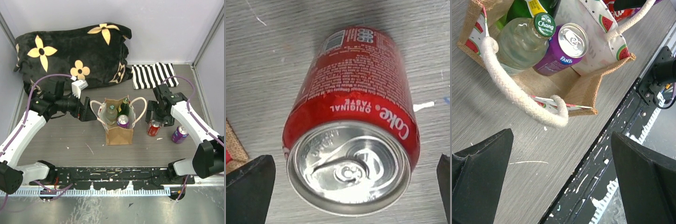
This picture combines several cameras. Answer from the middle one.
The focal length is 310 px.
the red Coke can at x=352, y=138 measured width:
0.060 meters
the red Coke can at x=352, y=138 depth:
0.126 meters
